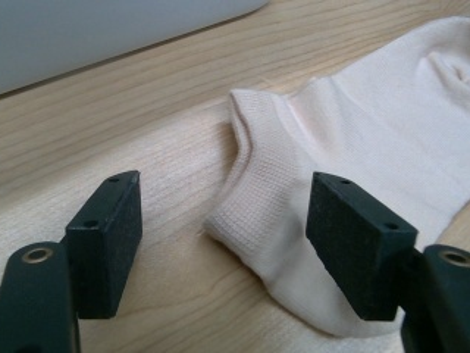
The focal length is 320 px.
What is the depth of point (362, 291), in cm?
6.9
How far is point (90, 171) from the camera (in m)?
0.116
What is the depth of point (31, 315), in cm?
4.9
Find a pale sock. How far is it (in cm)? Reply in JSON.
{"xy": [392, 124], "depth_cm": 15.3}
